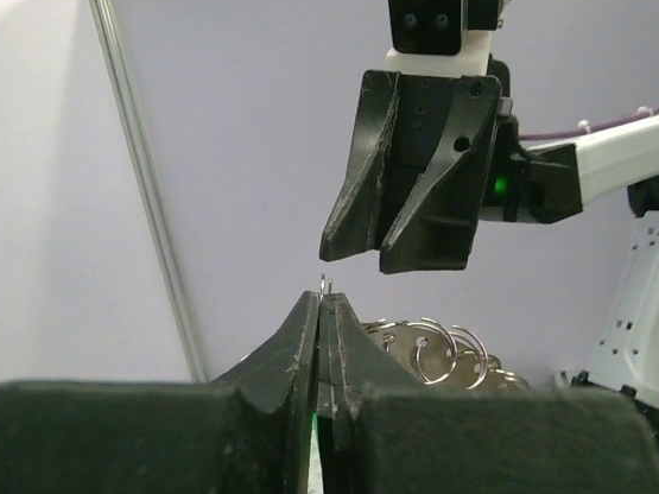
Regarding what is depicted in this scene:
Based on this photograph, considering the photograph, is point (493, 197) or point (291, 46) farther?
point (291, 46)

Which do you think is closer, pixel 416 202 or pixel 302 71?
pixel 416 202

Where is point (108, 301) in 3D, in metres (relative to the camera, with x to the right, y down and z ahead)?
(-0.410, 0.100, 0.852)

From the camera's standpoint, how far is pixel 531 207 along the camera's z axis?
333mm

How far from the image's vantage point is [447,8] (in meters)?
0.241

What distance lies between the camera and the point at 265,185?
2.950 feet

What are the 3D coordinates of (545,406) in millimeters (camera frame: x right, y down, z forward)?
(15, 11, 32)

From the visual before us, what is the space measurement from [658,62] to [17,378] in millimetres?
1045

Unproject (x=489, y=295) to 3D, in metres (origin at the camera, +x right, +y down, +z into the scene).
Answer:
(0.281, 0.084, 0.809)

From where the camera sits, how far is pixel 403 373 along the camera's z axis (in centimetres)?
8.3

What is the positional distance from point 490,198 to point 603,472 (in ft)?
1.118

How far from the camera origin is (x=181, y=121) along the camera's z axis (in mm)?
927

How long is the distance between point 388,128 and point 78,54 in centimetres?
84.4

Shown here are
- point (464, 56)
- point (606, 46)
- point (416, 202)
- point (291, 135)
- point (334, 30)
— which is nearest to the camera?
point (416, 202)

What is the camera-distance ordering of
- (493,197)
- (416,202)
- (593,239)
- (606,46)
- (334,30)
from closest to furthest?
(416,202), (493,197), (606,46), (593,239), (334,30)

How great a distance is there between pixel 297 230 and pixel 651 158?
0.602 m

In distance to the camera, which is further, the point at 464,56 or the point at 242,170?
the point at 242,170

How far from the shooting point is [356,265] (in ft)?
2.870

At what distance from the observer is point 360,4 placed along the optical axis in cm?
76.8

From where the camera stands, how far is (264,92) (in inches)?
33.74

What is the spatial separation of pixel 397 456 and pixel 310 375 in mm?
54

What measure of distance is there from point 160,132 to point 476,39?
82.0 centimetres

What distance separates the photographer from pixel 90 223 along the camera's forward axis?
836 millimetres
